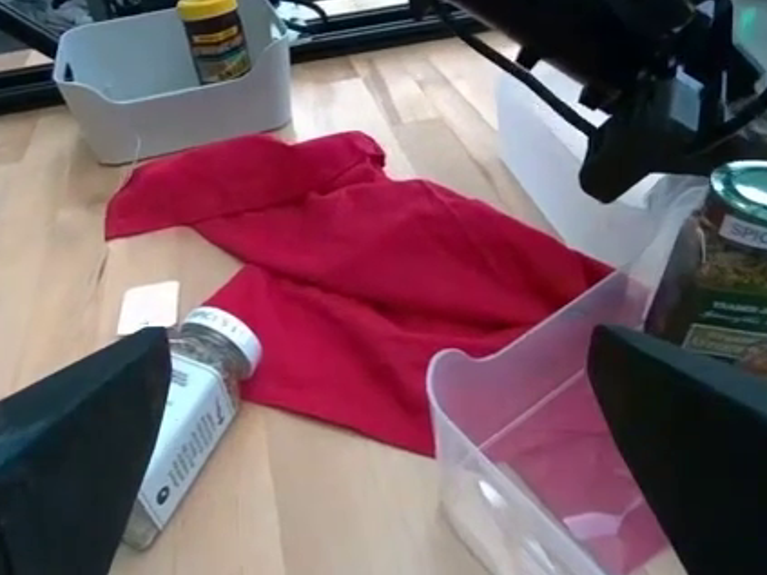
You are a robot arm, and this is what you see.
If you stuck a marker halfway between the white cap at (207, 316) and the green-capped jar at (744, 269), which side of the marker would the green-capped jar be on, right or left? right
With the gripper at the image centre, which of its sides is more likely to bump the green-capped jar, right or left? right
